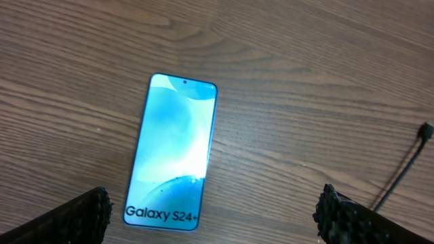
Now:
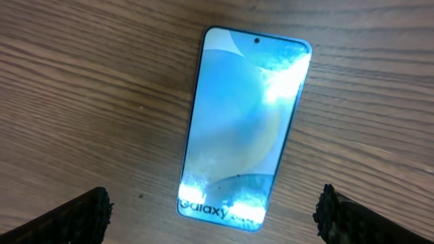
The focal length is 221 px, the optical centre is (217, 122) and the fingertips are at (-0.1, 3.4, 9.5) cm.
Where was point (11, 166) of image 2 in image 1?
out of view
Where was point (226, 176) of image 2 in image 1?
[166, 180]
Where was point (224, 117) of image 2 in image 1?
[165, 132]
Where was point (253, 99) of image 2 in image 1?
[185, 119]
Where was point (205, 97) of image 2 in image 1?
[150, 118]
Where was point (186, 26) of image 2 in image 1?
[138, 74]
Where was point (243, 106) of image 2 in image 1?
[178, 123]
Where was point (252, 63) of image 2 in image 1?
[183, 95]
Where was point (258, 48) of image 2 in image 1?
[186, 86]
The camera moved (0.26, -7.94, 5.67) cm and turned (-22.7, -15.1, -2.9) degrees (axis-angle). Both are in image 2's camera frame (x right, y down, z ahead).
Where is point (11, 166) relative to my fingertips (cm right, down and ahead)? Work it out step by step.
In image 1: out of view, so can't triangulate
Depth ~ 20.6 cm
Right of the camera ~ -19.4 cm
Down from the camera ~ 4.2 cm
From the fingertips = (right, down, depth) - fingertips = (-19.4, 4.2, 20.6) - (-0.1, 3.4, 9.5) = (-19.3, 0.8, 11.1) cm
Between the fingers? no
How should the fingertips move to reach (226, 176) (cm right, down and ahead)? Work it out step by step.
In image 1: (166, 180)
Lens distortion: small
With the camera's turn undone = (166, 180) rotated by (22.7, 15.1, 2.9) degrees = (226, 89)
Parallax in y = 89 - 176 = -87 px
Pixels from centre = 89 - 122 = -33 px
Depth = (focal length * move down - pixels from centre * move ahead) / parallax = (221 * (-7.94) - (-33) * 5.67) / (-87) = (-1754.74 - (-187.11)) / (-87) = -1567.63 / (-87) = 18.0 cm
Right of the camera = (x - centre x) * depth / focal length = (226 - 217) * 18.0 / 221 = 0.7 cm
Down from the camera = (y - centre y) * depth / focal length = (176 - 122) * 18.0 / 221 = 4.4 cm
From the fingertips = (right, down, depth) - fingertips = (0.7, 4.4, 18.0) - (-0.1, 3.4, 9.5) = (0.8, 1.0, 8.5) cm
Between the fingers? no
